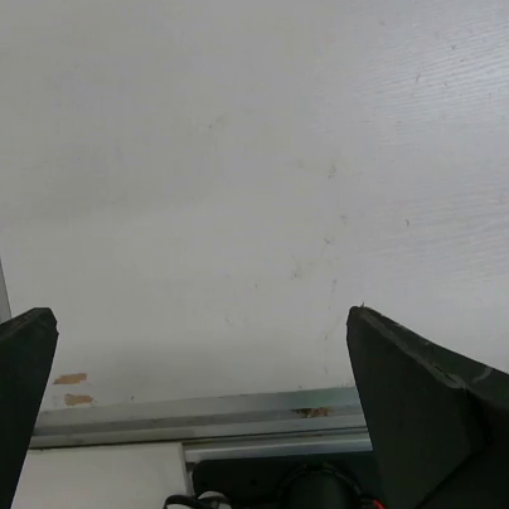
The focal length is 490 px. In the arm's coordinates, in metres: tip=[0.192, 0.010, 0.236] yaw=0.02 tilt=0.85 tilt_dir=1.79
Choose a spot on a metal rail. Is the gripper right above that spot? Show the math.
Metal rail: pixel (188, 416)
Where the gripper would land: (274, 265)
Offset right in the picture ≈ -0.069 m
Offset up in the picture ≈ -0.124 m
Picture right, in the arm's axes = (cos(yaw), sin(yaw)) = (cos(0.02), sin(0.02)) = (1.000, 0.020)
Picture up, in the arm's axes = (-sin(yaw), cos(yaw)) = (-0.020, 1.000)
Move = offset right × picture right + offset up × picture up = -0.069 × (1.000, 0.020) + (-0.124) × (-0.020, 1.000) = (-0.067, -0.125) m
New position = tip + move = (0.192, 0.010) + (-0.067, -0.125) = (0.125, -0.115) m
Distance to move = √((-0.067)² + (-0.125)²) = 0.142 m
Lined up (within 0.02 m)? 0.142 ≥ 0.02, so no
